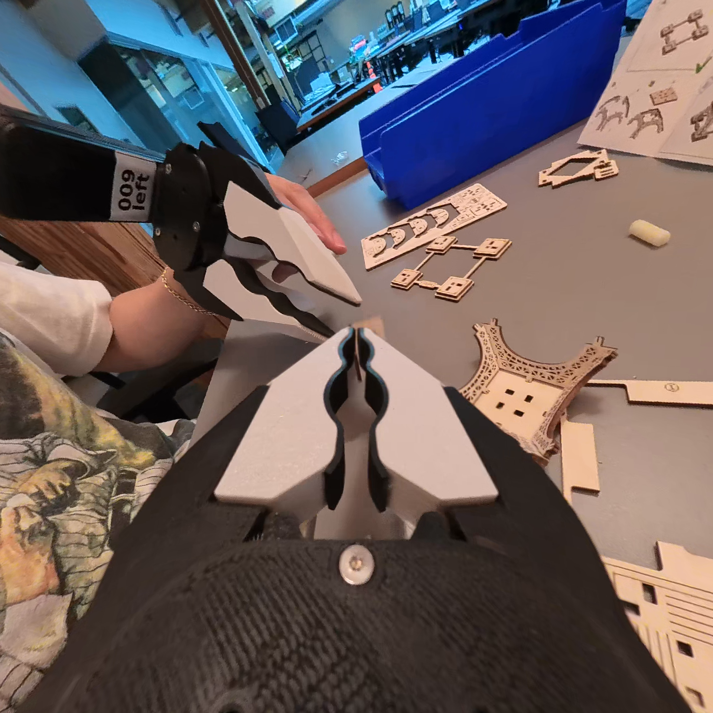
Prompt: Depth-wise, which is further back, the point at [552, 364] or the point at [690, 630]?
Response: the point at [552, 364]

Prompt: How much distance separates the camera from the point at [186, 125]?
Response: 4.635 meters

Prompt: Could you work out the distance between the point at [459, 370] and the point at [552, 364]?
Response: 0.057 meters

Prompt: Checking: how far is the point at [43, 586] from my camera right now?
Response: 0.195 meters

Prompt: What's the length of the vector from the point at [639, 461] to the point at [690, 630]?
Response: 0.059 meters

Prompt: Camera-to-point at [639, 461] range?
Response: 0.134 meters

